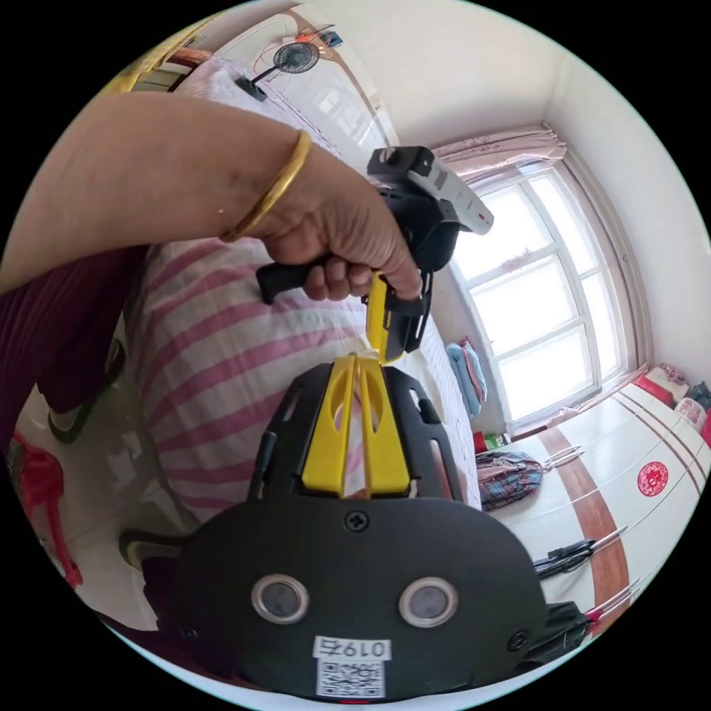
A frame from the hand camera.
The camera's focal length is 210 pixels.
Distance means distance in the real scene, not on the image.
As the crow flies, pixel column 445, row 293 to pixel column 245, row 326 is 2.40 meters.
From where the picture was taken, pixel column 243, row 268 is about 0.18 meters away.
distance from pixel column 474, row 259 to pixel column 530, row 362 is roughly 1.47 meters
When pixel column 445, row 293 and pixel column 270, row 341 are compared by camera distance, the farther is pixel column 445, row 293.
The distance between the lens and pixel column 474, row 259 is 2.11 meters.
The z-distance from the camera to pixel column 530, row 362 is 2.12 meters.
Looking through the camera, pixel column 245, row 326 is about 0.17 meters away.
